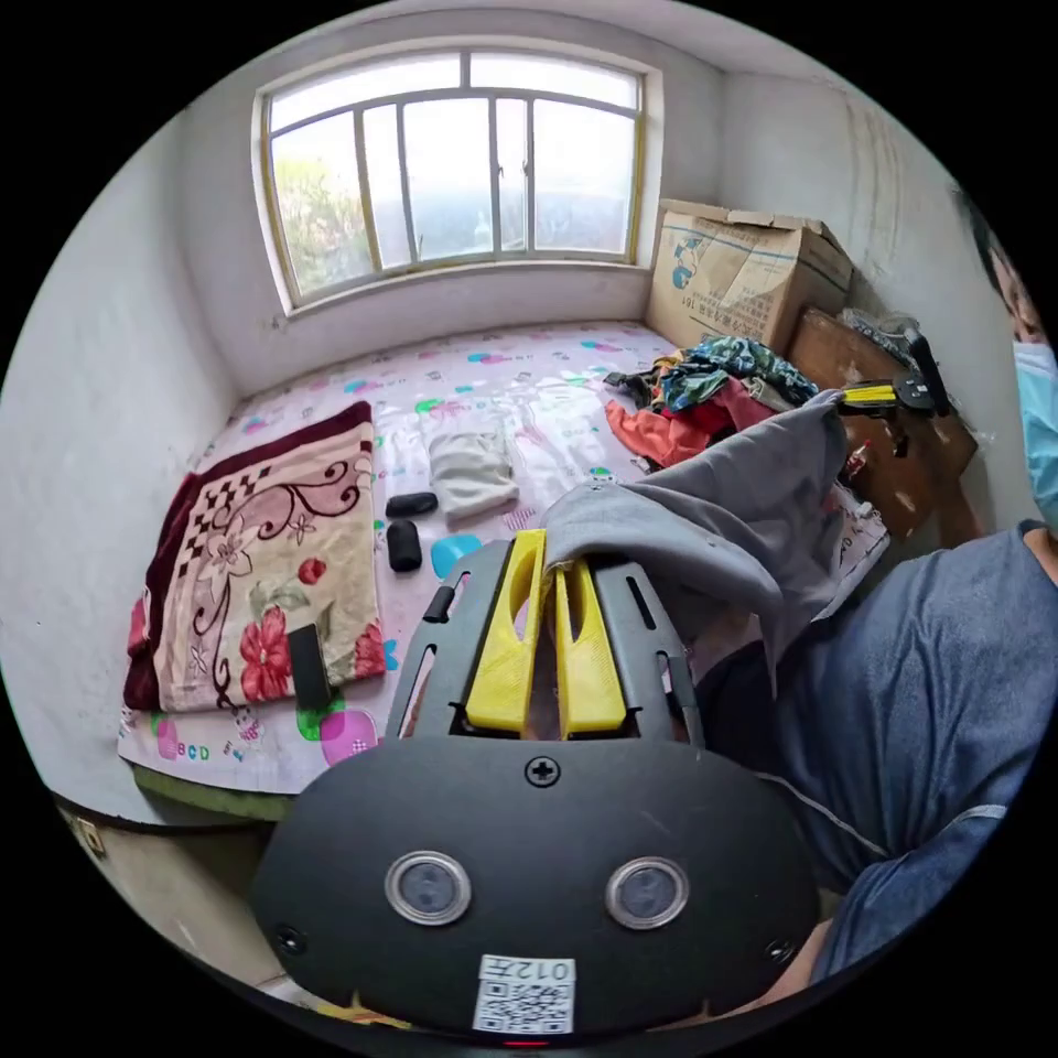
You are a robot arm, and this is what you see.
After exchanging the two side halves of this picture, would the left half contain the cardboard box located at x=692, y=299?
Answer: yes
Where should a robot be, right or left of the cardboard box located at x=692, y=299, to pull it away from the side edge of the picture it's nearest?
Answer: left
